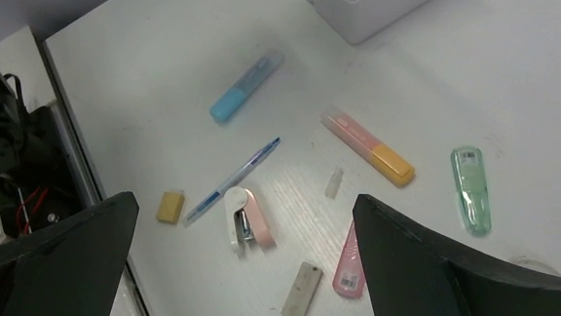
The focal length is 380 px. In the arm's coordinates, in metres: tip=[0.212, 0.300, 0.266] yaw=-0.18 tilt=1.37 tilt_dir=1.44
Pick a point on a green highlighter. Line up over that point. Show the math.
Green highlighter: pixel (467, 159)
Where the gripper would land: (313, 294)
Error right in the picture ≈ 0.158 m
Error up in the picture ≈ 0.119 m
Picture right, in the arm's axes = (cos(yaw), sin(yaw)) = (cos(-0.18), sin(-0.18)) = (0.984, -0.179)
Picture up, in the arm's axes = (-sin(yaw), cos(yaw)) = (0.179, 0.984)
Move = error right × picture right + error up × picture up = 0.158 × (0.984, -0.179) + 0.119 × (0.179, 0.984) = (0.177, 0.089) m
Target = tip + move = (0.212, 0.300) + (0.177, 0.089) = (0.389, 0.389) m
Distance to move = √(0.177² + 0.089²) = 0.198 m
Already lined up (within 0.02 m)? 0.198 ≥ 0.02, so no
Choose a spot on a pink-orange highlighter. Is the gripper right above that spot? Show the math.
Pink-orange highlighter: pixel (376, 152)
Where the gripper would land: (313, 294)
Error right in the picture ≈ 0.074 m
Error up in the picture ≈ 0.135 m
Picture right, in the arm's axes = (cos(yaw), sin(yaw)) = (cos(-0.18), sin(-0.18)) = (0.984, -0.179)
Picture up, in the arm's axes = (-sin(yaw), cos(yaw)) = (0.179, 0.984)
Move = error right × picture right + error up × picture up = 0.074 × (0.984, -0.179) + 0.135 × (0.179, 0.984) = (0.097, 0.120) m
Target = tip + move = (0.212, 0.300) + (0.097, 0.120) = (0.309, 0.420) m
Distance to move = √(0.097² + 0.120²) = 0.154 m
Lined up (within 0.02 m)? 0.154 ≥ 0.02, so no
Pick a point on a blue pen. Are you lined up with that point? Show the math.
Blue pen: pixel (233, 180)
Where the gripper would land: (313, 294)
Error right in the picture ≈ -0.081 m
Error up in the picture ≈ 0.123 m
Picture right, in the arm's axes = (cos(yaw), sin(yaw)) = (cos(-0.18), sin(-0.18)) = (0.984, -0.179)
Picture up, in the arm's axes = (-sin(yaw), cos(yaw)) = (0.179, 0.984)
Move = error right × picture right + error up × picture up = -0.081 × (0.984, -0.179) + 0.123 × (0.179, 0.984) = (-0.058, 0.136) m
Target = tip + move = (0.212, 0.300) + (-0.058, 0.136) = (0.154, 0.436) m
Distance to move = √((-0.058)² + 0.136²) = 0.148 m
Lined up (within 0.02 m)? 0.148 ≥ 0.02, so no
